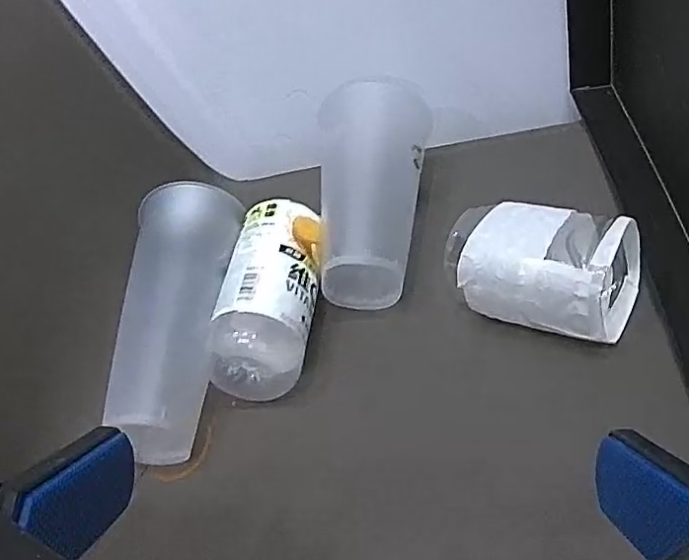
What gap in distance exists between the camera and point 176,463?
422 millimetres

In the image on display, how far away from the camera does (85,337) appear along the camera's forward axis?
0.456 meters

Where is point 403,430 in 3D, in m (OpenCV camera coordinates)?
(0.032, 0.083, 0.398)

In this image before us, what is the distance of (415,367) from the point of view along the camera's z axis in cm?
42.7

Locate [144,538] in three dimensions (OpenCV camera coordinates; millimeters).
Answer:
(-115, 149, 391)

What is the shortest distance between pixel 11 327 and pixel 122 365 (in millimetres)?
74

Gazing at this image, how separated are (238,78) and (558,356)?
1.039 ft

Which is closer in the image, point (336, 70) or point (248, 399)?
point (248, 399)

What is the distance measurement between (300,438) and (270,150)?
0.260 m

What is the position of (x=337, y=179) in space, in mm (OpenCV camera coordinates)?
(-5, -64, 466)

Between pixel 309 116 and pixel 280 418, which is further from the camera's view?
pixel 309 116

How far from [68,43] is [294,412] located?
330 mm

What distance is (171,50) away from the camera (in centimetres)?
53.0

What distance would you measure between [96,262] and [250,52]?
191mm

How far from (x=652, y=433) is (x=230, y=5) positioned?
0.399m

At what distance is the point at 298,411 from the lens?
43.0 cm

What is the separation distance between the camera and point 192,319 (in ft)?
1.435

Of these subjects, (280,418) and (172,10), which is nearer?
(280,418)

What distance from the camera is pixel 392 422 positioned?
404mm

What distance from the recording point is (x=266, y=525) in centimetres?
37.9

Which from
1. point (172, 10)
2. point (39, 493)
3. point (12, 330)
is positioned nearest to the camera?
point (39, 493)

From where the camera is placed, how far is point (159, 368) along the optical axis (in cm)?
41.2

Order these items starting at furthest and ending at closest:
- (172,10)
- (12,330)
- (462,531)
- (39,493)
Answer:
(172,10) → (12,330) → (462,531) → (39,493)
